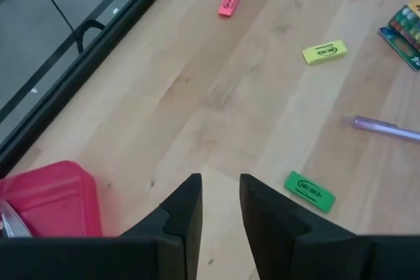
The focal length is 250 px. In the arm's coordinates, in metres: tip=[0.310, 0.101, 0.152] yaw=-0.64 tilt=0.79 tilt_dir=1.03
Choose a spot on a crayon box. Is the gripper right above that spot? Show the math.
Crayon box: at (418, 32)
Going straight down, the gripper lands at: (225, 227)
Error right in the image ≈ 0.231 m
Error up in the image ≈ 0.207 m
Image right, in the arm's axes = (cos(yaw), sin(yaw)) = (cos(-0.64), sin(-0.64)) = (0.802, -0.597)
Image up, in the arm's axes = (-sin(yaw), cos(yaw)) = (0.597, 0.802)
Move = error right × image right + error up × image up = 0.231 × (0.802, -0.597) + 0.207 × (0.597, 0.802) = (0.309, 0.028) m
Goal = tip + move = (0.310, 0.101) + (0.309, 0.028) = (0.619, 0.129) m
Distance to move = √(0.309² + 0.028²) = 0.310 m
Lined up (within 0.02 m)? 0.310 ≥ 0.02, so no
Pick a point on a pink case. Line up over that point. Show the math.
Pink case: at (34, 203)
Going straight down, the gripper lands at: (225, 227)
Error right in the image ≈ -0.217 m
Error up in the image ≈ 0.027 m
Image right, in the arm's axes = (cos(yaw), sin(yaw)) = (cos(-0.64), sin(-0.64)) = (0.802, -0.597)
Image up, in the arm's axes = (-sin(yaw), cos(yaw)) = (0.597, 0.802)
Move = error right × image right + error up × image up = -0.217 × (0.802, -0.597) + 0.027 × (0.597, 0.802) = (-0.158, 0.151) m
Goal = tip + move = (0.310, 0.101) + (-0.158, 0.151) = (0.152, 0.252) m
Distance to move = √((-0.158)² + 0.151²) = 0.219 m
Lined up before the move (within 0.02 m)? 0.219 ≥ 0.02, so no
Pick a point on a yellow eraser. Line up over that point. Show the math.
Yellow eraser: at (325, 51)
Going straight down, the gripper lands at: (225, 227)
Error right in the image ≈ 0.133 m
Error up in the image ≈ 0.204 m
Image right, in the arm's axes = (cos(yaw), sin(yaw)) = (cos(-0.64), sin(-0.64)) = (0.802, -0.597)
Image up, in the arm's axes = (-sin(yaw), cos(yaw)) = (0.597, 0.802)
Move = error right × image right + error up × image up = 0.133 × (0.802, -0.597) + 0.204 × (0.597, 0.802) = (0.228, 0.084) m
Goal = tip + move = (0.310, 0.101) + (0.228, 0.084) = (0.538, 0.185) m
Distance to move = √(0.228² + 0.084²) = 0.243 m
Lined up before the move (within 0.02 m)? 0.243 ≥ 0.02, so no
